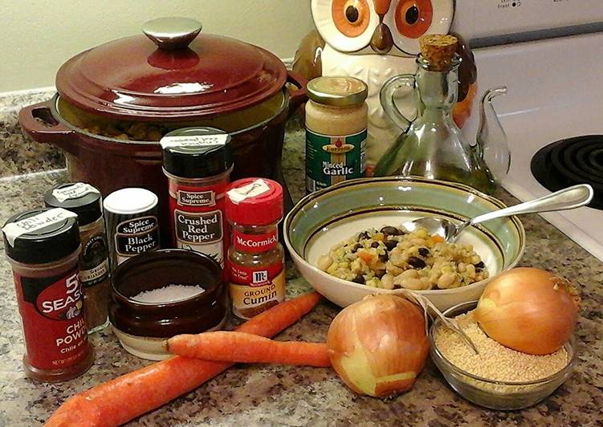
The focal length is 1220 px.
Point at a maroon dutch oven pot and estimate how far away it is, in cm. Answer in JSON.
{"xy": [164, 102], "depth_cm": 103.0}
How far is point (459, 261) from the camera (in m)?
1.044
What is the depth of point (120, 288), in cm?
98.8
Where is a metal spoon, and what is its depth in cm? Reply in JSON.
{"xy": [531, 206], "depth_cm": 105.0}
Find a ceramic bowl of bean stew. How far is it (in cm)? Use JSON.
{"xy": [392, 254], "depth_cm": 104.2}
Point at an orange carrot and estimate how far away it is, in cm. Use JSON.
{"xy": [166, 376], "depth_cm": 94.1}
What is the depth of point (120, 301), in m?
0.966
